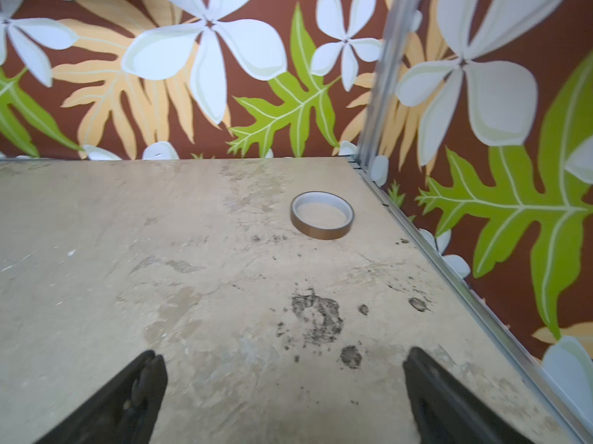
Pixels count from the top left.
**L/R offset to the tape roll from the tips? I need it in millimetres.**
68 right

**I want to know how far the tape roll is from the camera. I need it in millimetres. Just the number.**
374

